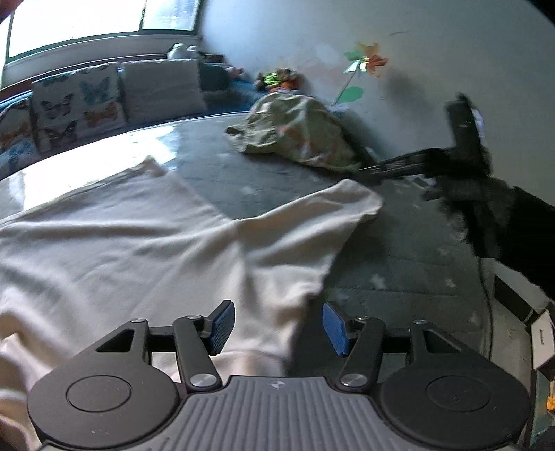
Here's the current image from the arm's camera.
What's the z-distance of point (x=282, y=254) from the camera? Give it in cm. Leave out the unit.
25.5
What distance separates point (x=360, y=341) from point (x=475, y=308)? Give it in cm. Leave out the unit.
30.4
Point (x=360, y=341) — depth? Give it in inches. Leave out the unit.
3.2
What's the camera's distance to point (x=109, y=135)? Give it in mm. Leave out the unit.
1206
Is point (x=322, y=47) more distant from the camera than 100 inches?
no
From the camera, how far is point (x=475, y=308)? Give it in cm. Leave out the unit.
26.4
